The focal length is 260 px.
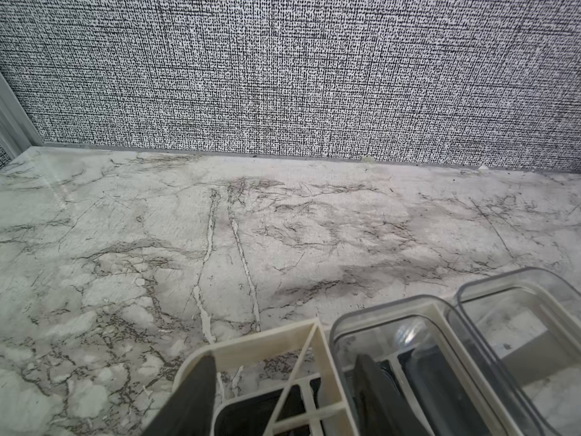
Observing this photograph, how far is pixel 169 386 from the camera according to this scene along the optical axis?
203 millimetres

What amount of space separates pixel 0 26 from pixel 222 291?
19.47 inches

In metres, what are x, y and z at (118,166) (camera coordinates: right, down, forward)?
(-0.267, -0.075, 0.394)

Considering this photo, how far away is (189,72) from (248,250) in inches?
11.45

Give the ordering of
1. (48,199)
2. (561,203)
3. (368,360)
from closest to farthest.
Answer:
(368,360) → (48,199) → (561,203)

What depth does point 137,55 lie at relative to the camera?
38.8 cm

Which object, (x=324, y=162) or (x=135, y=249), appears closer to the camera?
(x=135, y=249)

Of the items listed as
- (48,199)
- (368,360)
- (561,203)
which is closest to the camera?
(368,360)

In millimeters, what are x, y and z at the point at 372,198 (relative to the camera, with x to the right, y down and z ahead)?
(116, -26, 375)

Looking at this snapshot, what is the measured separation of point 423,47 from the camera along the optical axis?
1.253 ft

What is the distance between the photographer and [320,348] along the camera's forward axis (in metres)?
0.123

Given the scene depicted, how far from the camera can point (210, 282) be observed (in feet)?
0.882

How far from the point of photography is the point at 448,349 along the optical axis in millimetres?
131

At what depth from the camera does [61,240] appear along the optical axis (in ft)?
0.962

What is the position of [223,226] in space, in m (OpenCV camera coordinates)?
(-0.084, 0.010, 0.323)

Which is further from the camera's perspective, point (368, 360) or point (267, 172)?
point (267, 172)

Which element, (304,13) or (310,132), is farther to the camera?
(310,132)

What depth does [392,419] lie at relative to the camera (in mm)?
65

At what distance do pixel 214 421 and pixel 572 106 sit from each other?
626mm

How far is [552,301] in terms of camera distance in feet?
0.494

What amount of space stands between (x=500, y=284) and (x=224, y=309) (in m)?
0.213

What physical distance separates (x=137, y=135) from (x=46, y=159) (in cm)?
13.7

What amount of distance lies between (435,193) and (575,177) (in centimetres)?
25.6
